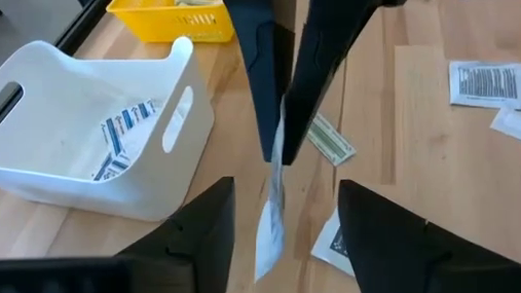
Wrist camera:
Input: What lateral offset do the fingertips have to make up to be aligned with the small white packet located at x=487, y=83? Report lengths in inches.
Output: Right 7.1 inches
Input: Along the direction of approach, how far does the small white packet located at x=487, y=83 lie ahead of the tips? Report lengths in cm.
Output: About 17.9 centimetres
